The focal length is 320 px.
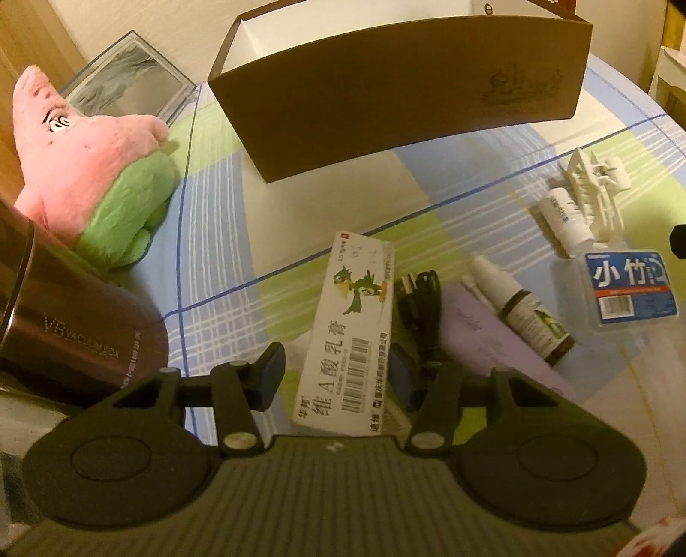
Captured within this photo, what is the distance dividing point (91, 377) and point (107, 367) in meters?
0.01

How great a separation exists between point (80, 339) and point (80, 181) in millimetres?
137

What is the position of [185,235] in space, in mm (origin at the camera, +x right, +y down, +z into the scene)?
(-143, -36, 283)

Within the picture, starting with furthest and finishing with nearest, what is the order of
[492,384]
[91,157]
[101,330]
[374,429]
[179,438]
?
[91,157] > [101,330] > [374,429] > [492,384] > [179,438]

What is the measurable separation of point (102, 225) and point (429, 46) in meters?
0.30

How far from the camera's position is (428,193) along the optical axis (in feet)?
0.79

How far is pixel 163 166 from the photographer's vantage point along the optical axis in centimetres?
28.1

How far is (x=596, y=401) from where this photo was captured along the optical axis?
0.14 meters

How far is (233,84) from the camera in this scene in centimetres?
19.3

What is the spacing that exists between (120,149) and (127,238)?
3.28 inches

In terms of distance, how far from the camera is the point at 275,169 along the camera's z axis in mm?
275

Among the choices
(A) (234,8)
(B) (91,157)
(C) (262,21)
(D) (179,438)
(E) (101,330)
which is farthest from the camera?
(A) (234,8)

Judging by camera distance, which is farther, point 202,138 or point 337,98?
point 202,138

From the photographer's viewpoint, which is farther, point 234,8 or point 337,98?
point 234,8

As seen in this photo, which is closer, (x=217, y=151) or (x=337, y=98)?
(x=337, y=98)

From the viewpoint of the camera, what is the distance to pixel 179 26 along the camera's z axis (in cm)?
37.3

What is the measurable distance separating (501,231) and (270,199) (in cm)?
19.5

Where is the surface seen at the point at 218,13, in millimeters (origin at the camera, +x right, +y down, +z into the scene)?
(-197, -440, 382)

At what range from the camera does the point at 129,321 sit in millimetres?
192

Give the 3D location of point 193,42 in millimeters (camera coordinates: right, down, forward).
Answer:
(-246, -401, 410)

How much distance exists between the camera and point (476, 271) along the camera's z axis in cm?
19.1

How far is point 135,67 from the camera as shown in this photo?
0.35 metres

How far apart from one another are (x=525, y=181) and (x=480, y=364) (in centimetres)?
16.6
